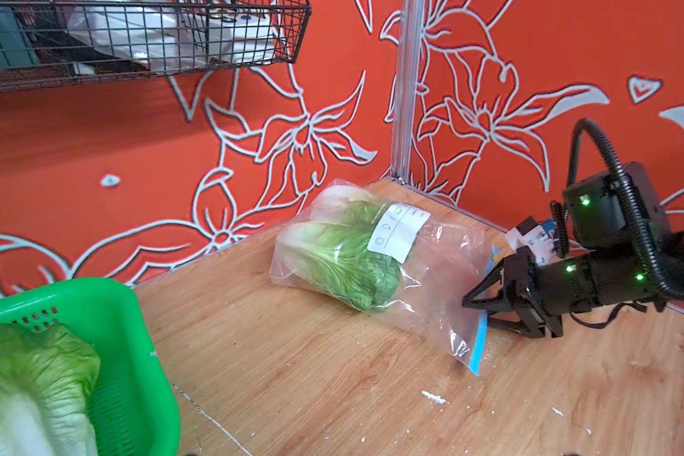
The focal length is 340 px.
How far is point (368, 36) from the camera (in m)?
0.65
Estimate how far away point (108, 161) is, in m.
0.43
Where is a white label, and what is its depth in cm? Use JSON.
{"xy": [396, 230], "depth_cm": 45.8}
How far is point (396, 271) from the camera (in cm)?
42.8
